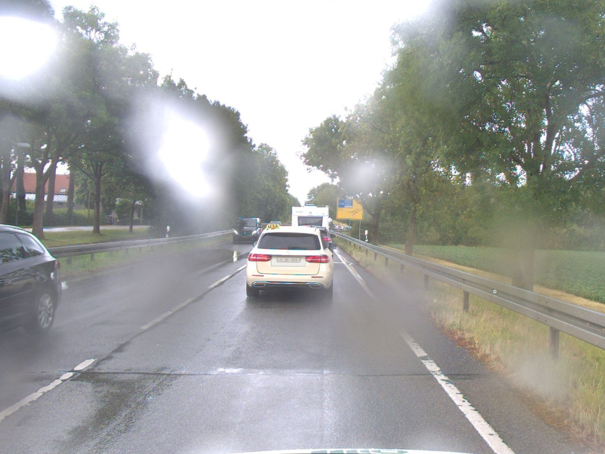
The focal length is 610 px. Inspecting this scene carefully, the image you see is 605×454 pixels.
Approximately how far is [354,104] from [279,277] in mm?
23190

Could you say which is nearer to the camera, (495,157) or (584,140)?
(584,140)

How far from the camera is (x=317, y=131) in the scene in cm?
5435

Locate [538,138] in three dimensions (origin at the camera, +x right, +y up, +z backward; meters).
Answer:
(6.67, 2.38, -17.02)

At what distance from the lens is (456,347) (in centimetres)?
793

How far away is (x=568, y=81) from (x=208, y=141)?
34265 mm

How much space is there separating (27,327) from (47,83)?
28355 mm

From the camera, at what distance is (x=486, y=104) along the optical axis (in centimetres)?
1481

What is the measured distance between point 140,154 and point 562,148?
28962mm

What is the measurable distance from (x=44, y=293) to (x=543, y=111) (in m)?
13.8

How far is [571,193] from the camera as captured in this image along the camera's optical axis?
1273 cm

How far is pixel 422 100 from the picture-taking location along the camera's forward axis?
13.6 metres

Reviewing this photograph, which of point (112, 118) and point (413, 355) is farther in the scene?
point (112, 118)

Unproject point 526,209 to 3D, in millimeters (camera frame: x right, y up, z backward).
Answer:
(4842, 353, -12994)

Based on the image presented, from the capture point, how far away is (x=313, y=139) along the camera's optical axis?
52.2m

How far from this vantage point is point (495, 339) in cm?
772

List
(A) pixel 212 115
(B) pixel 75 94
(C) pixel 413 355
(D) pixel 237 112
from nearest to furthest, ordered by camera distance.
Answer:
(C) pixel 413 355
(B) pixel 75 94
(A) pixel 212 115
(D) pixel 237 112

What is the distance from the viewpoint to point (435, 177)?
33025mm

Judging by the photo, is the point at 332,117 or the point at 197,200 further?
the point at 332,117

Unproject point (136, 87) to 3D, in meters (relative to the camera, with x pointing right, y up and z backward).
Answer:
(-10.43, 8.37, -38.75)

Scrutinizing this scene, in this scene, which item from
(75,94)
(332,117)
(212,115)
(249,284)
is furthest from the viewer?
(332,117)

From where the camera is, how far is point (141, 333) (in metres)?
8.72

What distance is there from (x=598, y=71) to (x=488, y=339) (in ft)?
22.3
